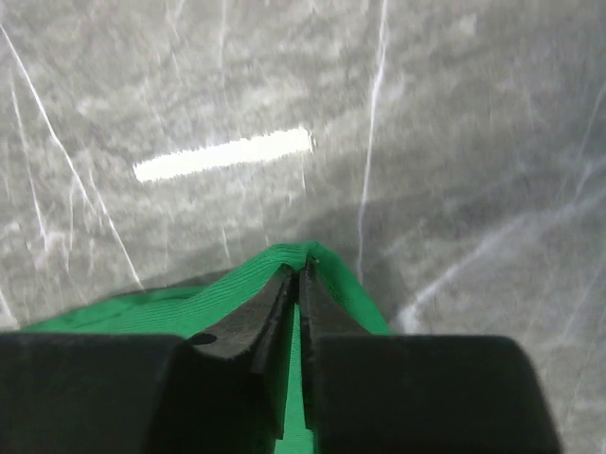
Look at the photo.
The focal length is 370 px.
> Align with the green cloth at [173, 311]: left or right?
left
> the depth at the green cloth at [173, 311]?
~22 centimetres
